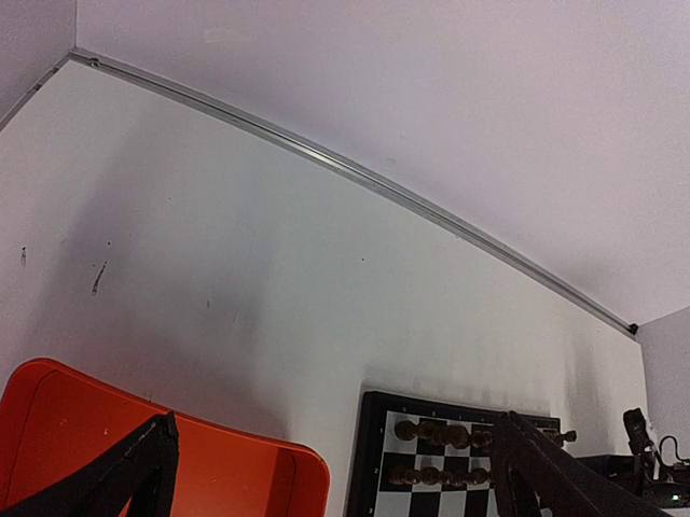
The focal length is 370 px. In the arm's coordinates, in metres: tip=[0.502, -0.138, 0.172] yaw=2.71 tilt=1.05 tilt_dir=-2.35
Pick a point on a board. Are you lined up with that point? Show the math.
Board: pixel (380, 451)
Spot straight below the gripper: (233, 437)
Error right in the image ≈ 0.122 m
Error up in the image ≈ -0.009 m
Image right, in the arm's axes = (cos(yaw), sin(yaw)) = (cos(2.71), sin(2.71)) = (-0.908, 0.418)
Image up, in the arm's axes = (-sin(yaw), cos(yaw)) = (-0.418, -0.908)
Move = error right × image right + error up × image up = 0.122 × (-0.908, 0.418) + (-0.009) × (-0.418, -0.908) = (-0.107, 0.059) m
Goal = tip + move = (0.502, -0.138) + (-0.107, 0.059) = (0.395, -0.079) m
Length of the move = √((-0.107)² + 0.059²) = 0.122 m
Lined up (within 0.02 m)? 0.122 ≥ 0.02, so no
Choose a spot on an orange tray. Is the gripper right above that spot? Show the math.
Orange tray: pixel (60, 417)
Spot straight below the gripper: (233, 437)
Error right in the image ≈ -0.102 m
Error up in the image ≈ -0.006 m (as if seen from straight overhead; perspective puts the point's pixel above the landing spot)
Image right, in the arm's axes = (cos(yaw), sin(yaw)) = (cos(2.71), sin(2.71)) = (-0.908, 0.418)
Image up, in the arm's axes = (-sin(yaw), cos(yaw)) = (-0.418, -0.908)
Move = error right × image right + error up × image up = -0.102 × (-0.908, 0.418) + (-0.006) × (-0.418, -0.908) = (0.095, -0.037) m
Goal = tip + move = (0.502, -0.138) + (0.095, -0.037) = (0.597, -0.175) m
Length of the move = √(0.095² + (-0.037)²) = 0.102 m
Lined up (within 0.02 m)? 0.102 ≥ 0.02, so no
